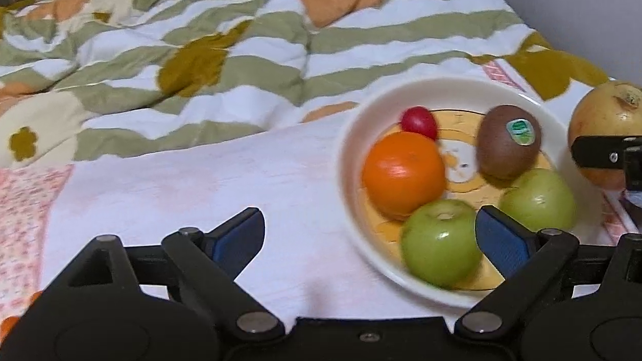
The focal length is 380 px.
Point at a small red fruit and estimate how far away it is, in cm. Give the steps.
Location: (415, 119)
Opposite edges: (402, 115), (437, 126)
Apparent size = sqrt((437 - 402)^2 + (126 - 115)^2) = 37 px
Actual size ≈ 2.9 cm
Depth = focal length * actual size / apparent size = 380 * 2.9 / 37 = 29.8 cm
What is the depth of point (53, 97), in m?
0.530
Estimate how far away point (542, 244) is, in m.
0.101
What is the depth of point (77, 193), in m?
0.263
